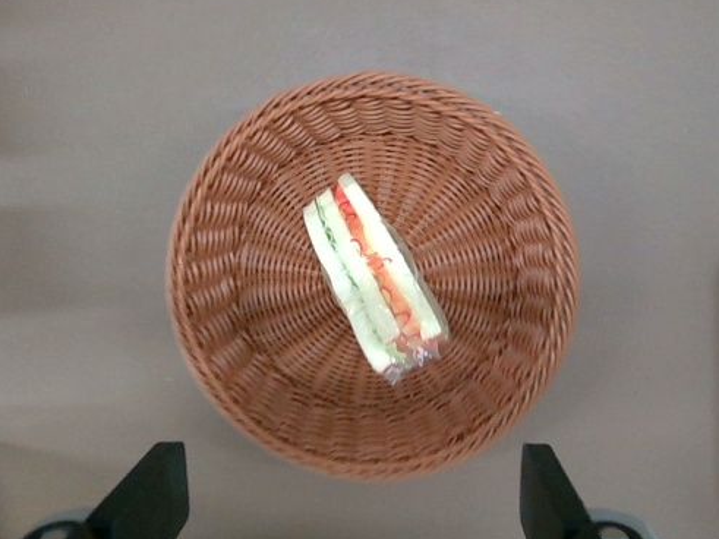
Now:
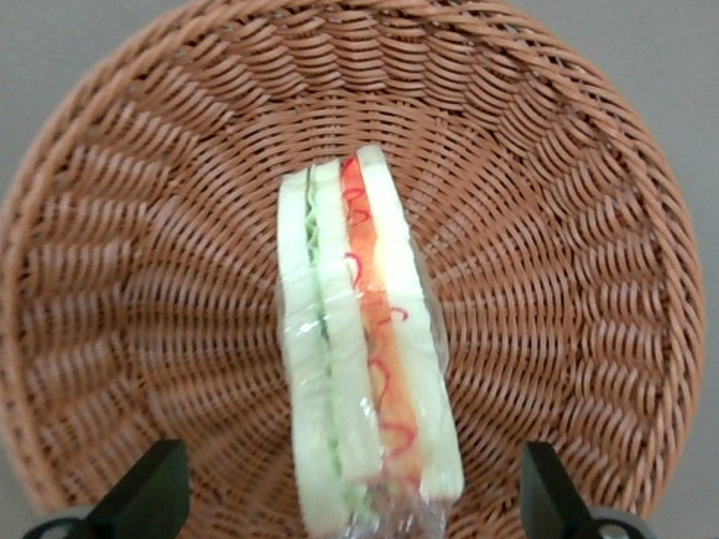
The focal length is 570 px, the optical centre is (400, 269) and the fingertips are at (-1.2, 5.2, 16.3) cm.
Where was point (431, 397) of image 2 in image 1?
[412, 292]
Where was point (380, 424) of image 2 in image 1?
[393, 314]
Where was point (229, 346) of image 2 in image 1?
[308, 315]
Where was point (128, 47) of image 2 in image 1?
[198, 175]
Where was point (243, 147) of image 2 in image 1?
[274, 200]
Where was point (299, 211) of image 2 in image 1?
[318, 225]
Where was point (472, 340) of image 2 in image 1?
[444, 261]
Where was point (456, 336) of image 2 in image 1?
[434, 262]
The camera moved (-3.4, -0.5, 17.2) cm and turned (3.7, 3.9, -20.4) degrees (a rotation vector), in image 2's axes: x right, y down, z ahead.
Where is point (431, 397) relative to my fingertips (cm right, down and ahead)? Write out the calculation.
In image 1: (412, 292)
Lens distortion: small
With the camera's turn undone = (412, 292) rotated by (-3.7, -3.9, 20.4) degrees = (359, 324)
Parallax in y = 324 - 397 = -73 px
Pixels from centre = 324 - 269 = 55 px
Depth = (focal length * move down - pixels from centre * move ahead) / parallax = (570 * (-0.5) - 55 * 17.2) / (-73) = (-285 - 946) / (-73) = -1231 / (-73) = 16.9 cm
Right of the camera = (x - centre x) * depth / focal length = (431 - 400) * 16.9 / 570 = 0.9 cm
Down from the camera = (y - centre y) * depth / focal length = (397 - 269) * 16.9 / 570 = 3.8 cm
Offset = (right, down, depth) - fingertips = (0.9, 3.8, 16.9) - (-1.2, 5.2, 16.3) = (2.1, -1.4, 0.6) cm
Would the fingertips close on that exact spot? maybe
